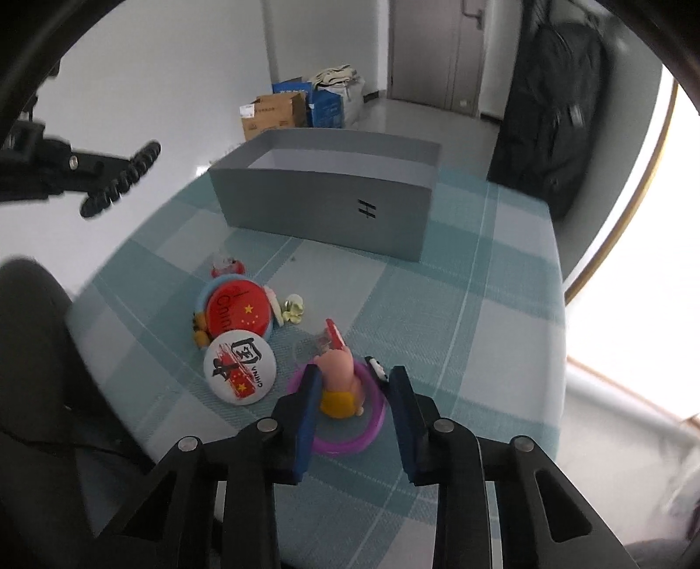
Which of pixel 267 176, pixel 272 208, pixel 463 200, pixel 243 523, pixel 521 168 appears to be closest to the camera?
pixel 243 523

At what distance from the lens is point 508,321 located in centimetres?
16.2

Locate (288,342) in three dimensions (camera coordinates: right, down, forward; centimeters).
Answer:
(-4.1, 2.3, 15.8)

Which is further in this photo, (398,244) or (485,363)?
(398,244)

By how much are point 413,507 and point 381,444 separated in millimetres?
38

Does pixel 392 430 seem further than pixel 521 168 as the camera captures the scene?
No

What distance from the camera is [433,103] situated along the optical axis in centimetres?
184.1

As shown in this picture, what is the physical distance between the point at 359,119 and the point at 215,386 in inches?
69.33

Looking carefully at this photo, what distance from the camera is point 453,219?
8.97 inches

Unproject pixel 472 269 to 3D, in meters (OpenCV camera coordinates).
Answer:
(0.087, -0.026, 0.190)

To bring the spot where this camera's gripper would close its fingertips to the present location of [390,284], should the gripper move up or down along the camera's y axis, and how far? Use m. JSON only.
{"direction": "up", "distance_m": 0.049}

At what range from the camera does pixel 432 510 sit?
3.90 inches

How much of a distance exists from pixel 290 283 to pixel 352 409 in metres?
0.102

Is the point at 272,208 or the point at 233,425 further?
the point at 272,208

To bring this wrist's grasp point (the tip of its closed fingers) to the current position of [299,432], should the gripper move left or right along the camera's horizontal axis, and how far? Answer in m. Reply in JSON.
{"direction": "left", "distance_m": 0.019}

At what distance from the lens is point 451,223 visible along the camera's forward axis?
22.4 cm

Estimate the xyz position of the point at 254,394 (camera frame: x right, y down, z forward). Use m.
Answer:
(-0.055, 0.048, 0.131)

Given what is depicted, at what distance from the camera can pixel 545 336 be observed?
0.153m

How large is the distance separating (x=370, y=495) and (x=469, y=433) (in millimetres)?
69

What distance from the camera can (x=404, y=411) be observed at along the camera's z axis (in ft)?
0.284

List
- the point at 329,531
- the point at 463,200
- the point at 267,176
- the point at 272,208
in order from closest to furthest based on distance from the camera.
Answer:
the point at 329,531 → the point at 267,176 → the point at 272,208 → the point at 463,200

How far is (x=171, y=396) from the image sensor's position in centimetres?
13.2

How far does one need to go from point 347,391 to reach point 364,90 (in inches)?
97.86

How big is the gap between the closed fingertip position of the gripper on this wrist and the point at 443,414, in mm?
50

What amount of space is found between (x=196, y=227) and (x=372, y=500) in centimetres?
27.2

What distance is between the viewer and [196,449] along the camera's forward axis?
0.061m

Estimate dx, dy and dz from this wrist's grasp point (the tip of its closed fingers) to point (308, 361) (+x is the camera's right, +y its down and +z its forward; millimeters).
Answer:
(-29, -4, 20)
